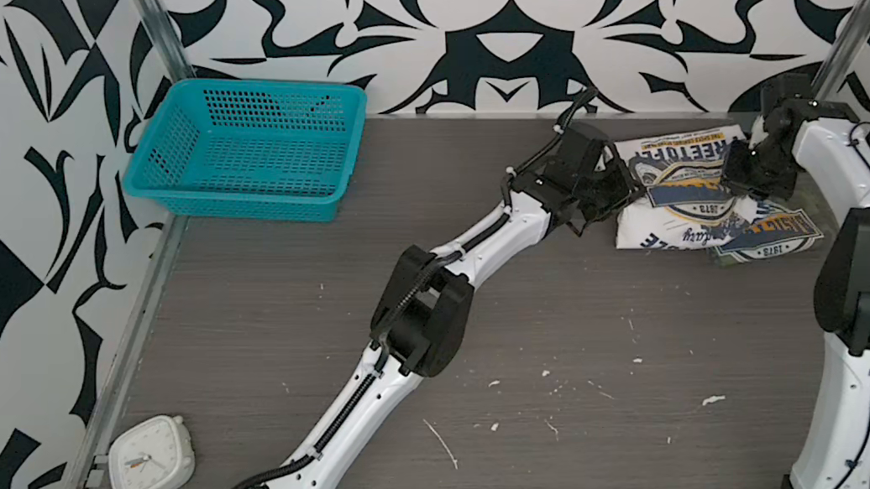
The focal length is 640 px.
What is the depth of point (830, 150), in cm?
69.0
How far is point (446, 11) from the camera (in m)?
1.100
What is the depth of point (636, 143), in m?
1.085
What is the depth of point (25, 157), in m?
0.798
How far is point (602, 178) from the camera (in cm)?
95.0
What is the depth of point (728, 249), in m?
0.993
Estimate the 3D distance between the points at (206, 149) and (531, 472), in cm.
79.7
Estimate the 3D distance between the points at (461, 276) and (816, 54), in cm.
86.2
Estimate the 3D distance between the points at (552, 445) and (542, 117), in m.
0.644
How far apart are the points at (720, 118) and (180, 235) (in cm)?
103.5
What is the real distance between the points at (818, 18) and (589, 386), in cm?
75.6
